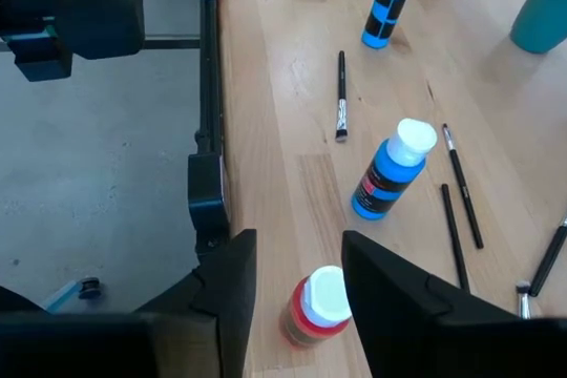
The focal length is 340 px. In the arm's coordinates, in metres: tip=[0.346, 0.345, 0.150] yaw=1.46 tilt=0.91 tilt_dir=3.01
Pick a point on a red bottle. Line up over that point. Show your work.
Red bottle: at (316, 308)
Going straight down, the gripper lands at: (282, 320)
Offset right in the image ≈ 0.013 m
Offset up in the image ≈ -0.006 m (measured in the arm's xy plane; from this camera angle, the point appears above the landing spot)
Image right, in the arm's axes = (cos(yaw), sin(yaw)) = (cos(1.46), sin(1.46)) = (0.111, 0.994)
Image up, in the arm's axes = (-sin(yaw), cos(yaw)) = (-0.994, 0.111)
Move = offset right · image right + offset up · image up = 0.013 · (0.111, 0.994) + (-0.006) · (-0.994, 0.111) = (0.007, 0.012) m
New position = tip + move = (0.346, 0.345) + (0.007, 0.012) = (0.353, 0.357) m
Distance to move = √(0.007² + 0.012²) = 0.014 m
Lined up before the move (within 0.02 m)? 0.014 < 0.02, so yes
